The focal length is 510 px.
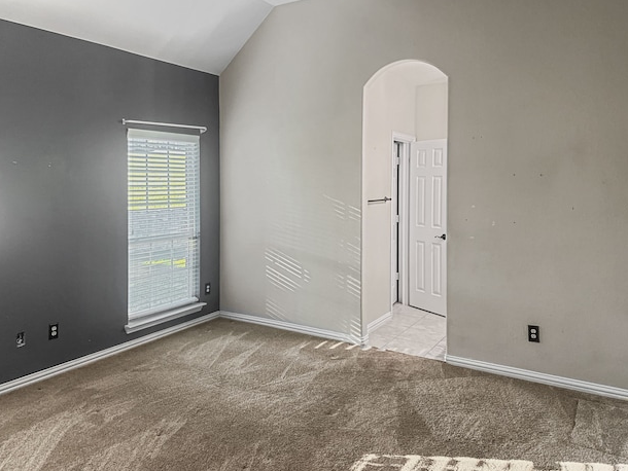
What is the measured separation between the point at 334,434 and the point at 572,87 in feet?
8.98

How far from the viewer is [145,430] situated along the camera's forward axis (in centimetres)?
298

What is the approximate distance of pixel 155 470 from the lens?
2.57m

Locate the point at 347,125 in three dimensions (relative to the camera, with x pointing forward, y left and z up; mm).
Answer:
(4457, -289, 948)

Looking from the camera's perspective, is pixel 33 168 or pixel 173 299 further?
pixel 173 299

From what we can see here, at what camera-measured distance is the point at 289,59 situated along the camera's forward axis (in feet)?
15.5

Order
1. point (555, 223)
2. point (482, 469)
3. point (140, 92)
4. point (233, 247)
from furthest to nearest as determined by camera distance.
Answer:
1. point (233, 247)
2. point (140, 92)
3. point (555, 223)
4. point (482, 469)

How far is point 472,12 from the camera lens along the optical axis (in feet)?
12.5

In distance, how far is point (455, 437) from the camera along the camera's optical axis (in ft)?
9.53

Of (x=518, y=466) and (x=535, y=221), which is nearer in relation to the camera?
(x=518, y=466)

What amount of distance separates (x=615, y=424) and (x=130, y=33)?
4.38 metres

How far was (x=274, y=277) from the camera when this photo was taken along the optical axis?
16.5 ft

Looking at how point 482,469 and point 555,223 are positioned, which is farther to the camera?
point 555,223

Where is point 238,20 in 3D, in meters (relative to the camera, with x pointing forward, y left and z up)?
(4.65, 0.68, 1.95)

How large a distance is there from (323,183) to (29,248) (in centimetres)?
239

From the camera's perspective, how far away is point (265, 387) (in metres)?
3.61

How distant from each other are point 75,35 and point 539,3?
3358 mm

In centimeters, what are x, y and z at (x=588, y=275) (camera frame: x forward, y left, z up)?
(350, -186, -27)

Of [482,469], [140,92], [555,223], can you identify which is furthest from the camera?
[140,92]

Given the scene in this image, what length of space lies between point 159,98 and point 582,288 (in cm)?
373

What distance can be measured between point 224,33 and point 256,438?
3.54 meters

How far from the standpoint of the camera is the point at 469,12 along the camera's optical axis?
12.5 ft

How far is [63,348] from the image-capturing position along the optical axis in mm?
3895
